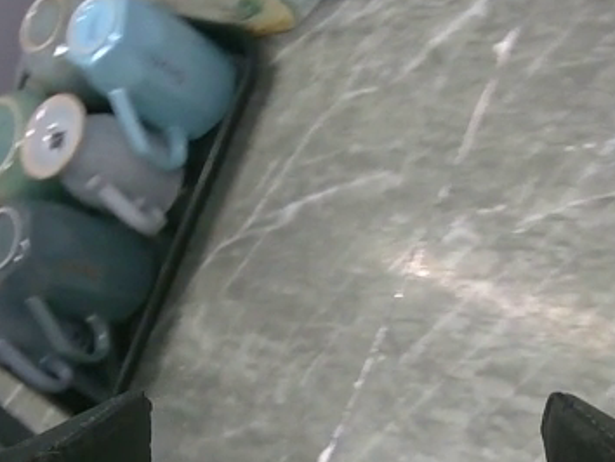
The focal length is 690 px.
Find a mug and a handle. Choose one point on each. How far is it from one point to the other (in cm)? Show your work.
Mug: pixel (162, 77), depth ≈ 50.2 cm
Handle: pixel (167, 162), depth ≈ 54.2 cm
Gap across the image ≈ 5.4 cm
Depth gap = 54.2 - 50.2 = 4.0 cm
Straight-line distance = √(gap across the image² + depth gap²) = √(5.4² + 4.0²) = 6.7 cm
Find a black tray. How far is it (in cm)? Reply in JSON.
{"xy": [101, 381], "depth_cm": 56.7}
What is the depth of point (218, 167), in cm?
54.4
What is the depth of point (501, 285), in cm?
42.5
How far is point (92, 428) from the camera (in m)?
0.12
